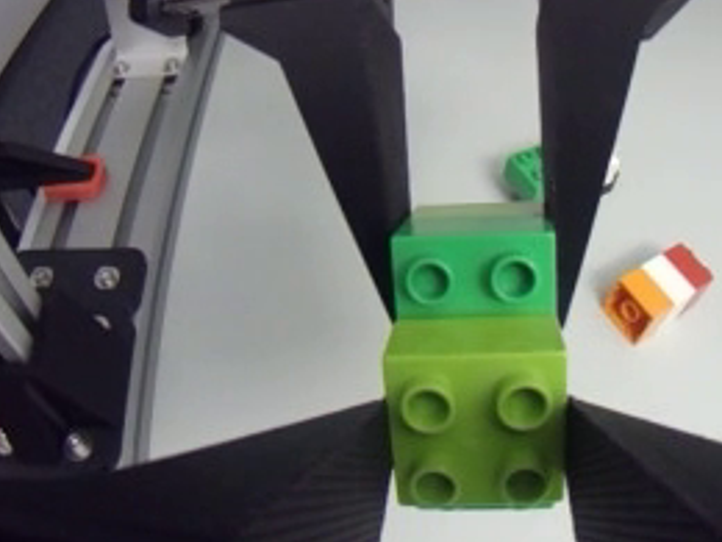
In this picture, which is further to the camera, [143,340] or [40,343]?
[143,340]

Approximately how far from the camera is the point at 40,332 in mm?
231

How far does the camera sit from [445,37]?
517mm

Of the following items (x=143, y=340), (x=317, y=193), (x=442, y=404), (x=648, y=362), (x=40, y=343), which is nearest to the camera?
(x=442, y=404)

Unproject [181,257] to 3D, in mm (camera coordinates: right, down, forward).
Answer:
(-109, -8, 373)

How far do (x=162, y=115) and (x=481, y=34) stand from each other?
288mm

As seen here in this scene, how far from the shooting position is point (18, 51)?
1721 mm

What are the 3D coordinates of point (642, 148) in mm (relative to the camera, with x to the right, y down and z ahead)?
(212, -94, 440)

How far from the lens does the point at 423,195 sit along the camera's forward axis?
0.405 metres

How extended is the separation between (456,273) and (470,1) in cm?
51.7

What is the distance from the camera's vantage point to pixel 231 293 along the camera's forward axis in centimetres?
35.9

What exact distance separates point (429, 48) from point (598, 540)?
0.484 metres

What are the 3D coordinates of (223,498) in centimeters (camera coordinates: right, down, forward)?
(-1.3, 2.0, 5.4)

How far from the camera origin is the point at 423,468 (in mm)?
105

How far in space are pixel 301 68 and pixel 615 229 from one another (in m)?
0.325

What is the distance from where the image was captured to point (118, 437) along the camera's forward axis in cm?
26.2

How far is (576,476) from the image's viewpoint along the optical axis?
0.306ft

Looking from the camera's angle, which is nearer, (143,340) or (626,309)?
(143,340)

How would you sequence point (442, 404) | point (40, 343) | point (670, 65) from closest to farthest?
point (442, 404), point (40, 343), point (670, 65)

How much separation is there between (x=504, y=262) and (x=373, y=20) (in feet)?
0.186

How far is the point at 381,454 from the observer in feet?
0.338

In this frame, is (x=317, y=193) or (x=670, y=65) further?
(x=670, y=65)
